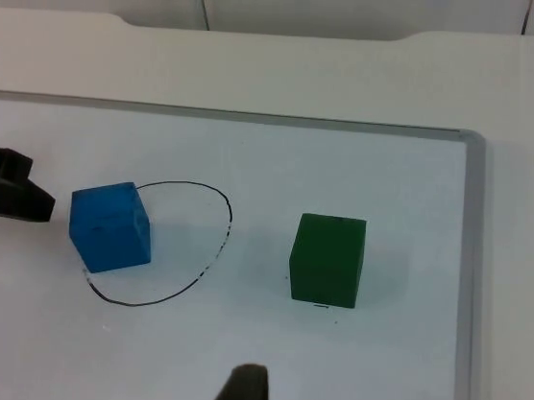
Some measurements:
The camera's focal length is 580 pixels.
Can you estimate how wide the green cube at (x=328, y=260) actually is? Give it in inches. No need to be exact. 2 inches.
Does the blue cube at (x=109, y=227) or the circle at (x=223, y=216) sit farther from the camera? The circle.
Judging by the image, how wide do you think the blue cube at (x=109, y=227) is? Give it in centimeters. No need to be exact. 6 centimeters.
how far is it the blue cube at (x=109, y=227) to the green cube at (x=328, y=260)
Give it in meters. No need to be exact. 0.17 meters.
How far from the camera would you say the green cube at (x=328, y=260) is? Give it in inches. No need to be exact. 16 inches.
